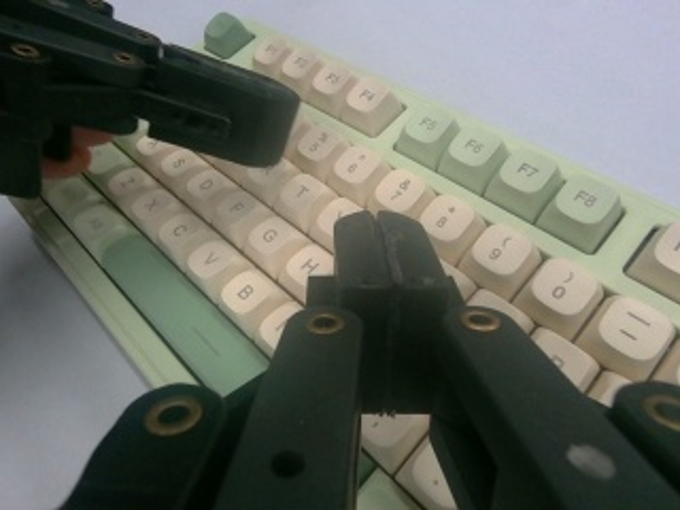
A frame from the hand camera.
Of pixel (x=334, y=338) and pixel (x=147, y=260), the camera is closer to pixel (x=334, y=338).
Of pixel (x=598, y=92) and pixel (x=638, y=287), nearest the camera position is pixel (x=638, y=287).
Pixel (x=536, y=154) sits 14.2 cm from the camera.
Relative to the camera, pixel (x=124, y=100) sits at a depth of 11.9 cm.
